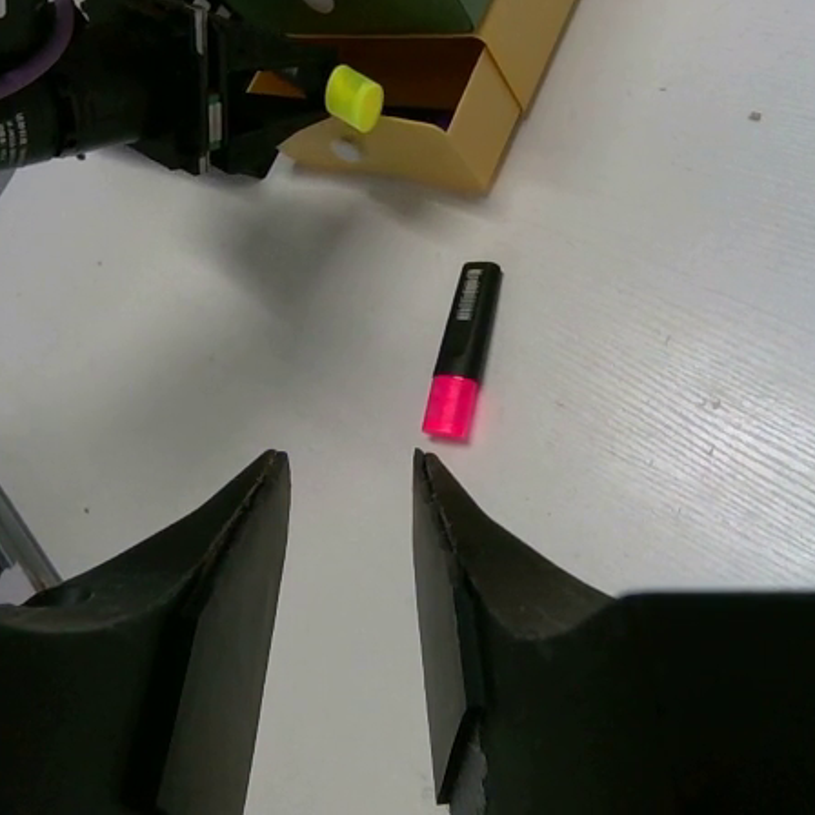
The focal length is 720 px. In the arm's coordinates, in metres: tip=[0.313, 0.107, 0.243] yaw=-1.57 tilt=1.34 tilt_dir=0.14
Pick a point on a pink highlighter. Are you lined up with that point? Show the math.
Pink highlighter: pixel (459, 375)
Going straight down, the gripper lands at: (615, 597)
Error right in the image ≈ -0.065 m
Error up in the image ≈ 0.121 m
Image right, in the arm's axes = (cos(yaw), sin(yaw)) = (cos(-1.57), sin(-1.57)) = (0.001, -1.000)
Image up, in the arm's axes = (-sin(yaw), cos(yaw)) = (1.000, 0.001)
Move = error right * image right + error up * image up = -0.065 * (0.001, -1.000) + 0.121 * (1.000, 0.001) = (0.121, 0.065) m
Goal = tip + move = (0.313, 0.107) + (0.121, 0.065) = (0.434, 0.172) m
Length of the move = sqrt(0.121^2 + 0.065^2) = 0.137 m
Lined up (within 0.02 m)? 0.137 >= 0.02, so no
